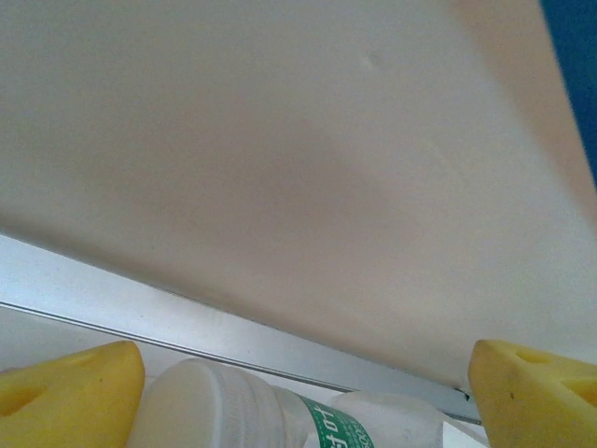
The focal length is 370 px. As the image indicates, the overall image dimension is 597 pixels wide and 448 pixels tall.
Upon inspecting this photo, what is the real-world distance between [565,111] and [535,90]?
0.037 feet

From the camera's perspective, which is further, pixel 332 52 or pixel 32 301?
pixel 32 301

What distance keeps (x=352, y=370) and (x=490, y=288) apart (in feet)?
0.307

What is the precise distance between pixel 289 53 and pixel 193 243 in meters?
0.075

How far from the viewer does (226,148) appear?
0.291ft

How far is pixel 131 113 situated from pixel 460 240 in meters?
0.107

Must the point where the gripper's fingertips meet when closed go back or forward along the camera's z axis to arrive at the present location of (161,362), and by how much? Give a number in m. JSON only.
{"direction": "forward", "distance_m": 0.026}

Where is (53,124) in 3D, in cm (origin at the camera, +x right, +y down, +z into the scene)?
(-5.5, -2.2, 8.1)

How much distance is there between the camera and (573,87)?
0.079 meters

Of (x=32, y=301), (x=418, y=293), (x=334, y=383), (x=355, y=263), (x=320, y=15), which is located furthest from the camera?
(x=334, y=383)

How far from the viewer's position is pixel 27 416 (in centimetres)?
6.0

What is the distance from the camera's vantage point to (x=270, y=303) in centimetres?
16.7

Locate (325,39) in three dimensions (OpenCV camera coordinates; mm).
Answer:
(5, -34, 67)

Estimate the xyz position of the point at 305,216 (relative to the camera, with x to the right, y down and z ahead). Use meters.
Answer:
(0.002, -0.002, 0.112)

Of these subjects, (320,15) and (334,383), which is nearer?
(320,15)

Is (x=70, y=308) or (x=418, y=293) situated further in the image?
(x=418, y=293)

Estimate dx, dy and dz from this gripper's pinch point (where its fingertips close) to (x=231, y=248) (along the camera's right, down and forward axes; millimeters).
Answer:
(-25, -26, 34)

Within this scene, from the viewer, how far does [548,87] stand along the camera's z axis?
0.075 metres

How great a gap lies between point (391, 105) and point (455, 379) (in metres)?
0.297

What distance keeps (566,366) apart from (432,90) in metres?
0.063

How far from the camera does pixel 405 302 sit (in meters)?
0.171

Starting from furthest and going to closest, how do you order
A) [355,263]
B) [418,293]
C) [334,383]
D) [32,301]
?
[334,383] → [418,293] → [355,263] → [32,301]

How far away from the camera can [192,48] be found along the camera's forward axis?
0.068 m

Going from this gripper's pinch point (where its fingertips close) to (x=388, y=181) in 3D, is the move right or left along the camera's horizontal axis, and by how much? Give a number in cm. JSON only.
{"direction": "right", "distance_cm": 2.3}

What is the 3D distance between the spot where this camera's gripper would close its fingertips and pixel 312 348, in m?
0.104

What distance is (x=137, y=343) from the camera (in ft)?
0.382

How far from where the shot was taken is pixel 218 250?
128 mm
